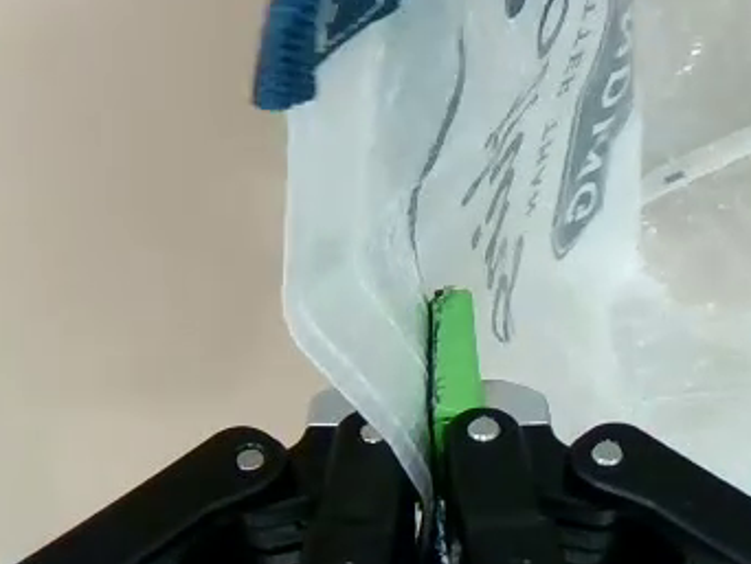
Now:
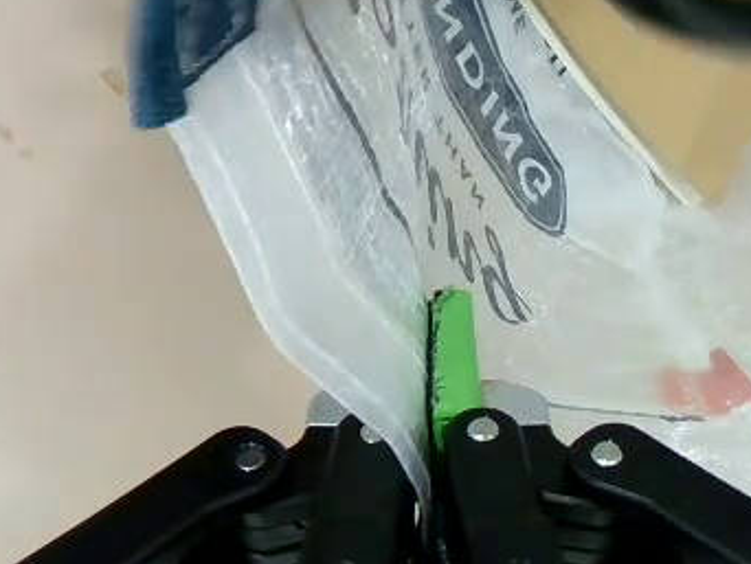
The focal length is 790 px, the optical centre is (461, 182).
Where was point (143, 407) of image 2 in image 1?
[47, 202]
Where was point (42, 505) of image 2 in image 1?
out of view
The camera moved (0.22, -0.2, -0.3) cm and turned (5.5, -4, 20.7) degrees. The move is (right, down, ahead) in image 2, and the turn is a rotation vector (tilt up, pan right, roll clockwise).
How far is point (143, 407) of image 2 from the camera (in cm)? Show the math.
Match in image 1: (47, 202)
Lens distortion: too large to triangulate
Depth by eye ≈ 35.0 cm
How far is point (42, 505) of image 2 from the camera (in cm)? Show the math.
Match in image 1: out of view, so can't triangulate
Depth by eye ≈ 34.7 cm
